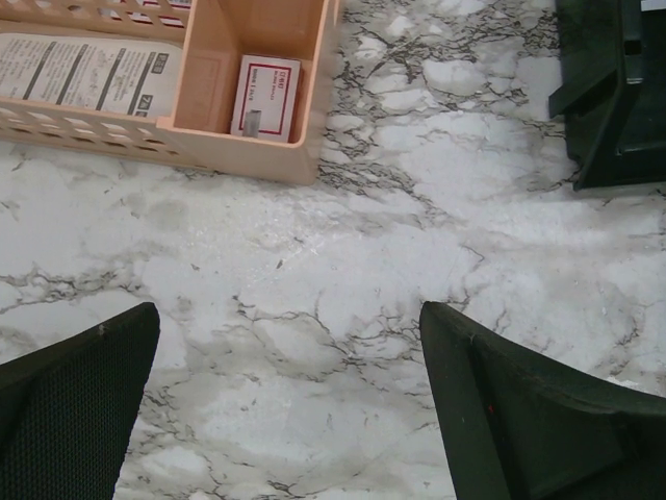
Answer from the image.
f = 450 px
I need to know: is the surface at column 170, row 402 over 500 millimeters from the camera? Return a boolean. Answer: false
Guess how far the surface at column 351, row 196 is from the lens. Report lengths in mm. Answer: Estimated at 291 millimeters.
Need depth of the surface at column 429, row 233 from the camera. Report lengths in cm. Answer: Maybe 28.8 centimeters.
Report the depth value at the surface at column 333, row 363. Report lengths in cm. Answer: It's 28.5 centimeters away.
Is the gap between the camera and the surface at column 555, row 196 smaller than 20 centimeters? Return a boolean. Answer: false
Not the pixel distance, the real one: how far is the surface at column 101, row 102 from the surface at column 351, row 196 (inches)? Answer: They're about 6.5 inches apart.
